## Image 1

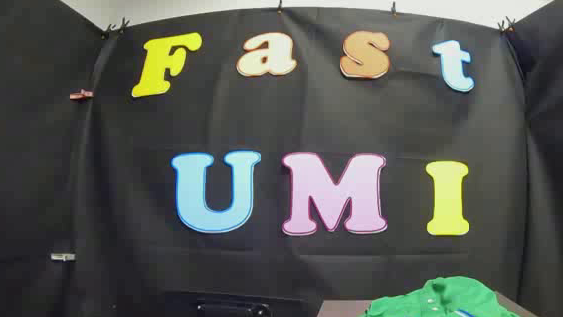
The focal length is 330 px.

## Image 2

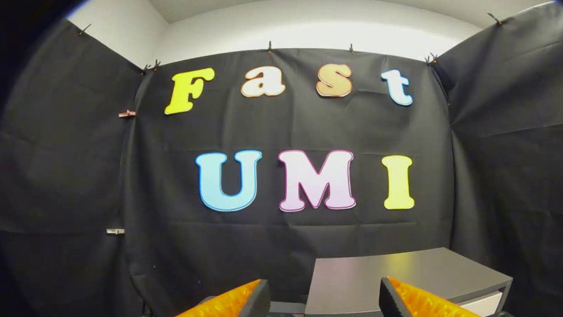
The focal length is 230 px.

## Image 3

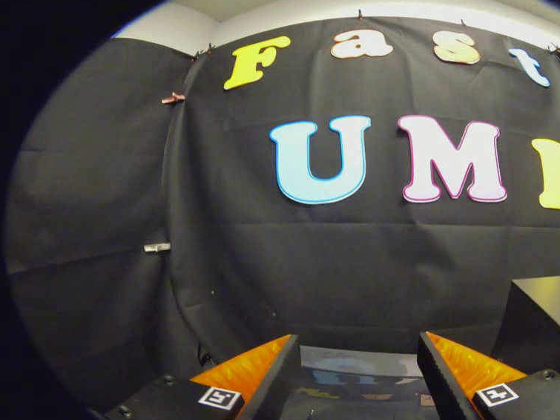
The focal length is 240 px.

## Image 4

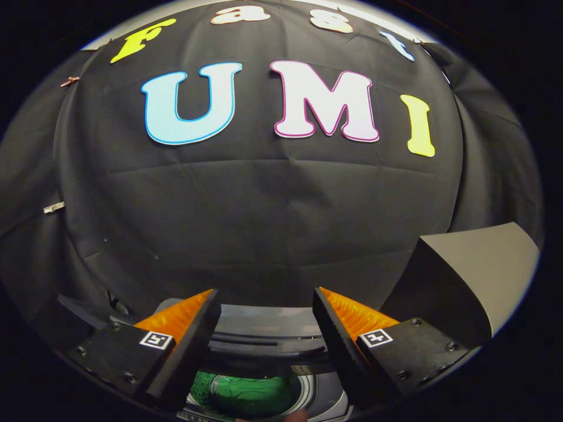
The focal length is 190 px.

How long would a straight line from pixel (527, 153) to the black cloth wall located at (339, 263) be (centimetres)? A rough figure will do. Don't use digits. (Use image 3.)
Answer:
Seventy-eight centimetres.
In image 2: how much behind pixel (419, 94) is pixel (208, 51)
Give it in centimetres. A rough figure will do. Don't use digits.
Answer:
Seventeen centimetres.
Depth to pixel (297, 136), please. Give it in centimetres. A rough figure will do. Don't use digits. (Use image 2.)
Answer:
One hundred eight centimetres.
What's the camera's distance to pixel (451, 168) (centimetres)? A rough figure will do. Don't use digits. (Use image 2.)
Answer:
Ninety-four centimetres.
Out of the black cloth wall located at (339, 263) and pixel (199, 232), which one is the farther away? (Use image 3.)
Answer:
Pixel (199, 232).
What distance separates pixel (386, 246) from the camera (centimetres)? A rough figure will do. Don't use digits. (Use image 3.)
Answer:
Sixty-three centimetres.
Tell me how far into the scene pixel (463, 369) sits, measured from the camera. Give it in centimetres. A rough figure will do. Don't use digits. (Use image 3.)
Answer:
Six centimetres.
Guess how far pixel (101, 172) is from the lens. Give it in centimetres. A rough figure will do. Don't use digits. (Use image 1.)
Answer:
One hundred fourteen centimetres.
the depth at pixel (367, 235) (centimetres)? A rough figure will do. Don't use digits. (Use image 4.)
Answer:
Sixty-four centimetres.
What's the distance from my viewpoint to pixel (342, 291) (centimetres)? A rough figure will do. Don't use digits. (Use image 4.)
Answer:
Seventy-one centimetres.
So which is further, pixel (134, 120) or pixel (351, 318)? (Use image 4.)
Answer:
Pixel (134, 120).
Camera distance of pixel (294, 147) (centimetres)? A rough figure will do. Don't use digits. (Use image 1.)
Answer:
One hundred twelve centimetres.
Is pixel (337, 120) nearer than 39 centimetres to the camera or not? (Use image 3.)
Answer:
Nope.
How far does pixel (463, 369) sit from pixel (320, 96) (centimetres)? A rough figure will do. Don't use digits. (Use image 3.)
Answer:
Eighty-five centimetres.
